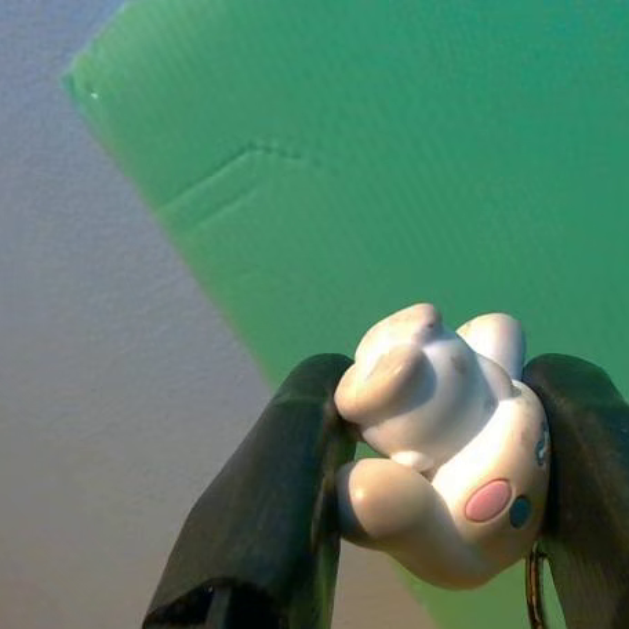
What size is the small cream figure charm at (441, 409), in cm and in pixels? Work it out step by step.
Physical size ~ 3.7 cm
Edge pixels: (440, 314), (445, 586)
Size in the image = sqrt((445 - 440)**2 + (586 - 314)**2) = 272 px
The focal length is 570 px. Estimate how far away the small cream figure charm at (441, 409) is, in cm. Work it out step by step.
Distance from the camera = focal length * physical size / size in the image = 570 * 3.7 / 272 = 7.8 cm
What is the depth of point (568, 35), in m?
0.100
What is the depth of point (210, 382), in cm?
17.8
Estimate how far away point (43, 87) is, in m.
0.143
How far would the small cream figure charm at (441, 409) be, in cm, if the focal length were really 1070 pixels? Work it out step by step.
Distance from the camera = focal length * physical size / size in the image = 1070 * 3.7 / 272 = 14.6 cm
